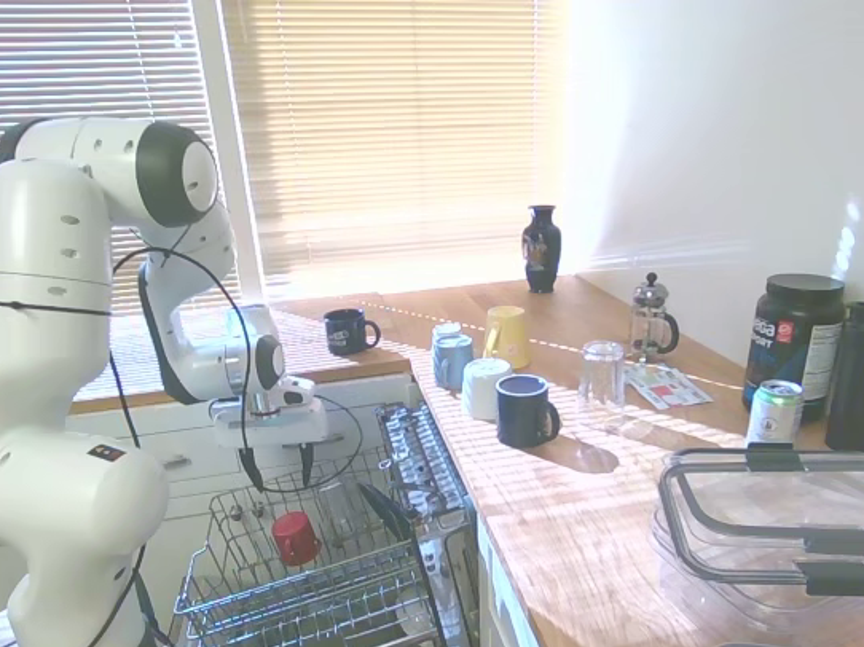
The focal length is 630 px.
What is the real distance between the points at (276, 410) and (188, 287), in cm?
33.1
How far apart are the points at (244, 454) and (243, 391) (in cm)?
20.6
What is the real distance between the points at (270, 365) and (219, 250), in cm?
22.6
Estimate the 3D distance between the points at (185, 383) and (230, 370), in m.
0.071
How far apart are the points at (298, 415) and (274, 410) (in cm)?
4.2
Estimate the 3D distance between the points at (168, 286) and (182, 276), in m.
0.032
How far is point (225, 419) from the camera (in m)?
1.105
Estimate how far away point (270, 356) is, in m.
0.969
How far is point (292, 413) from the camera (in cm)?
110.2
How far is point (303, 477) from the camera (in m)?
1.150
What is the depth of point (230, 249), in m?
0.809
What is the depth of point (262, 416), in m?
1.088
